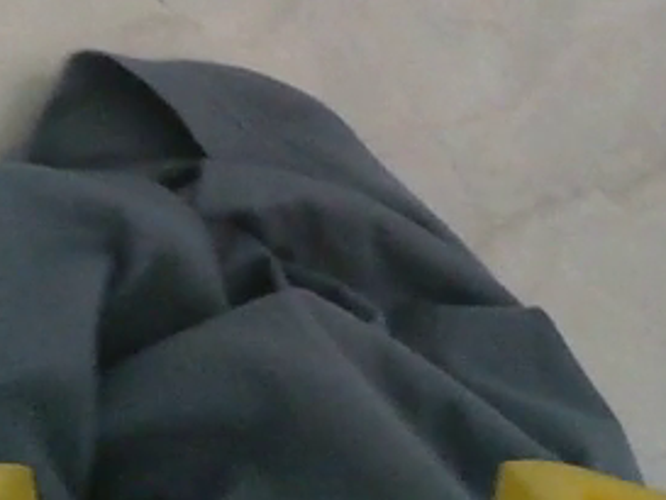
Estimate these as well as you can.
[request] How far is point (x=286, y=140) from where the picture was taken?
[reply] 282mm
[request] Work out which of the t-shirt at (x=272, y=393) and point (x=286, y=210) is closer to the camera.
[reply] the t-shirt at (x=272, y=393)
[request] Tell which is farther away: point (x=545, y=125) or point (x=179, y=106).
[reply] point (x=545, y=125)
